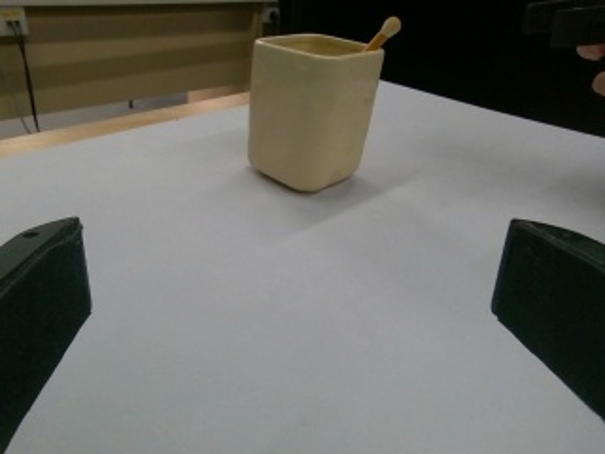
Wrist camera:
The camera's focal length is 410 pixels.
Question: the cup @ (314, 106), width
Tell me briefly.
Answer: Somewhere near 3.9 in.

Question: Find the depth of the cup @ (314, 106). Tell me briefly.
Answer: Maybe 11.9 in.

